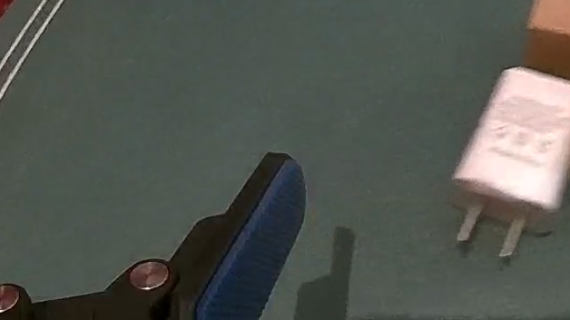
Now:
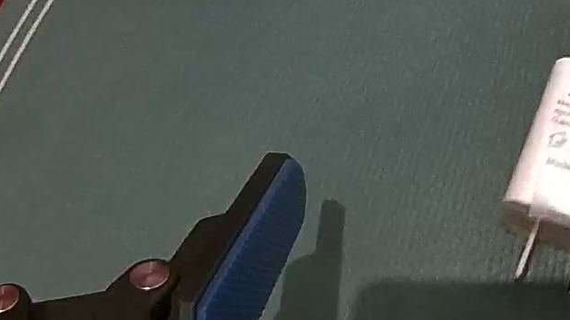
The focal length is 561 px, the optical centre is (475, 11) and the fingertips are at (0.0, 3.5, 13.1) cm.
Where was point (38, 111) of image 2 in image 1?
[46, 100]
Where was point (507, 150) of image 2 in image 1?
[457, 141]
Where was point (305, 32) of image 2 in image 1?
[291, 42]
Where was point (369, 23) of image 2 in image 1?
[348, 34]
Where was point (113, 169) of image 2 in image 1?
[117, 156]
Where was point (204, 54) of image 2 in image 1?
[203, 58]
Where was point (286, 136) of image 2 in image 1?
[269, 136]
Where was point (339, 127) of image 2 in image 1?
[314, 128]
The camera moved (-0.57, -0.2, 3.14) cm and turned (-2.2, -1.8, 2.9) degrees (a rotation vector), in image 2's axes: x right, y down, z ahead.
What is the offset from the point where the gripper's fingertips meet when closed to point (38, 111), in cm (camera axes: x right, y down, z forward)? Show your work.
Match in image 1: (46, 100)
Lens distortion: too large to triangulate
Depth ≈ 17.3 cm
Right of the camera ≈ -17.7 cm
Down from the camera ≈ 4.1 cm
From the fingertips = (right, down, depth) - fingertips = (-17.7, 4.1, 17.3) - (0.0, 3.5, 13.1) = (-17.7, 0.6, 4.2) cm
Is that point where the fingertips would close? no
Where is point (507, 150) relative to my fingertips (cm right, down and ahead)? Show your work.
Match in image 1: (457, 141)
Lens distortion: small
With the camera's turn undone = (457, 141) rotated by (2.2, 1.8, -2.9) degrees = (481, 119)
Disparity in y = 119 - 150 = -31 px
Pixels from centre = 119 - 11 = 108 px
Depth = (focal length × move down - pixels from centre × move ahead) / disparity = (561 × (-0.2) - 108 × 3.14) / (-31) = (-112.2 - 339.12) / (-31) = -451.32 / (-31) = 14.6 cm
Right of the camera = (x - centre x) × depth / focal length = (507 - 475) × 14.6 / 561 = 0.8 cm
Down from the camera = (y - centre y) × depth / focal length = (150 - 11) × 14.6 / 561 = 3.6 cm
From the fingertips = (right, down, depth) - fingertips = (0.8, 3.6, 14.6) - (0.0, 3.5, 13.1) = (0.8, 0.1, 1.5) cm
Is that point where the fingertips would close? maybe
